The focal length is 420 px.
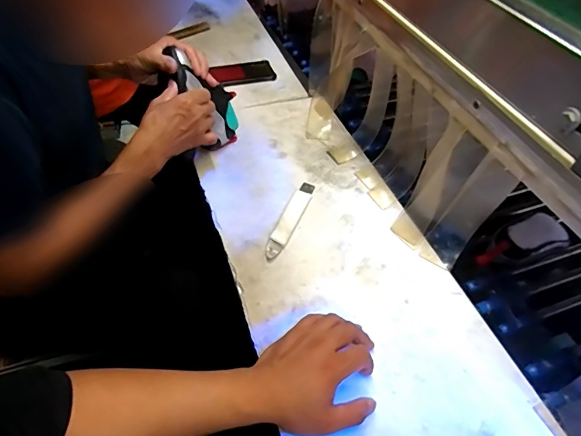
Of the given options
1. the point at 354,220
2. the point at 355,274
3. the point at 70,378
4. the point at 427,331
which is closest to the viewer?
the point at 70,378

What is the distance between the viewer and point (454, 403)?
477 millimetres

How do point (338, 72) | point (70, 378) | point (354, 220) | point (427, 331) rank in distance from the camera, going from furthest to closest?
point (338, 72) → point (354, 220) → point (427, 331) → point (70, 378)

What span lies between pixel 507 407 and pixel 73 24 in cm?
80.5

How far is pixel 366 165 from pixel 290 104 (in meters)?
0.230

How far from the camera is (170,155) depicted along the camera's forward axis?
2.074 feet

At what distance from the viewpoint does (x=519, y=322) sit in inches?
23.69

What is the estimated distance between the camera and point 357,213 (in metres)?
0.671

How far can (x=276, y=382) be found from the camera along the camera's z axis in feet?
1.422

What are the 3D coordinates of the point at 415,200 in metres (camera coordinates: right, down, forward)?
(0.183, -0.026, 0.614)

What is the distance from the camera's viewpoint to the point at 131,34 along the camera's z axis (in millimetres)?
785

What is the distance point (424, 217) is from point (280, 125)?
1.131 feet

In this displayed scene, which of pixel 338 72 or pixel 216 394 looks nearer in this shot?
pixel 216 394

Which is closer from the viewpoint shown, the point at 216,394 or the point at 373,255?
the point at 216,394

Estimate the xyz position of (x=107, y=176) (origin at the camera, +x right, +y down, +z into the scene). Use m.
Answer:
(-0.246, -0.056, 0.560)

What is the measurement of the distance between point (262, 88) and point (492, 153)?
0.556 meters

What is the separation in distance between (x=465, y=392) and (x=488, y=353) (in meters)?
0.064

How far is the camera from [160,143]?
1.979ft

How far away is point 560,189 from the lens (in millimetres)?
408

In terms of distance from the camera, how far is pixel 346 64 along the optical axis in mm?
742

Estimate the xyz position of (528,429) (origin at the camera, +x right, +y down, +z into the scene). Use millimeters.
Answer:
(262, 233, 460)

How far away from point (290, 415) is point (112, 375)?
185 millimetres

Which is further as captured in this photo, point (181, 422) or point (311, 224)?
point (311, 224)
